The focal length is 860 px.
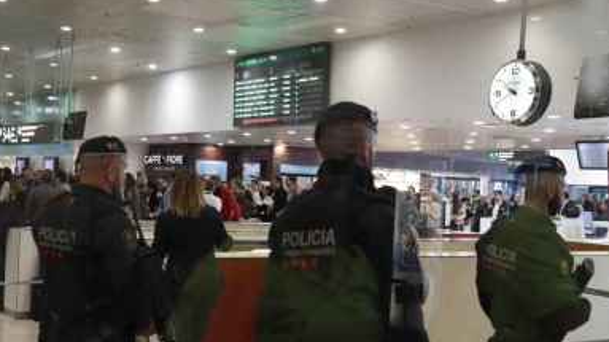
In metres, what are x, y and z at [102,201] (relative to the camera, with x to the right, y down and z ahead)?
(-0.67, 0.10, 2.80)

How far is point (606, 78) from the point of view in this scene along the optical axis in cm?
835

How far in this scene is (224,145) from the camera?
2423 cm

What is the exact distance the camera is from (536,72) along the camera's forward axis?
7676 millimetres

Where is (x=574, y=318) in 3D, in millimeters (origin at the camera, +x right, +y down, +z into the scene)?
(917, 504, 2958)

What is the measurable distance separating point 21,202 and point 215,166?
14057 mm

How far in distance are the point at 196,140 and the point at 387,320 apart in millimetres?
20085

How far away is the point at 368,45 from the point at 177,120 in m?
6.24

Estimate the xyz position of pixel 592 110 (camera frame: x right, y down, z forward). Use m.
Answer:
(2.77, -0.58, 8.49)

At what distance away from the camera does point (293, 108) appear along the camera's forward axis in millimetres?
15126

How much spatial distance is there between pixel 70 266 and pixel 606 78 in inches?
267

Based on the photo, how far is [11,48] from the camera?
1646 centimetres

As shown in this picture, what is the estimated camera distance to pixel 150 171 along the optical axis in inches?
902

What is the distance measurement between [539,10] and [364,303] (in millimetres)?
10001

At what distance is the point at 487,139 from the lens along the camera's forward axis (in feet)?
56.6

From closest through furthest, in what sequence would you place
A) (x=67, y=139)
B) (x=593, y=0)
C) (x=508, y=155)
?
(x=593, y=0) < (x=67, y=139) < (x=508, y=155)

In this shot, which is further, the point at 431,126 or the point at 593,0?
the point at 431,126

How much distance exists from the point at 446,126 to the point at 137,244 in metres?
12.0

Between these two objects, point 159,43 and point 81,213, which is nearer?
point 81,213

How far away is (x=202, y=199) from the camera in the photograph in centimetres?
523

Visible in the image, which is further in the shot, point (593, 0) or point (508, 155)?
point (508, 155)

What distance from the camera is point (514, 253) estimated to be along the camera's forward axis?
309 centimetres

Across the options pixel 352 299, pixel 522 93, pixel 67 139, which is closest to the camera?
pixel 352 299
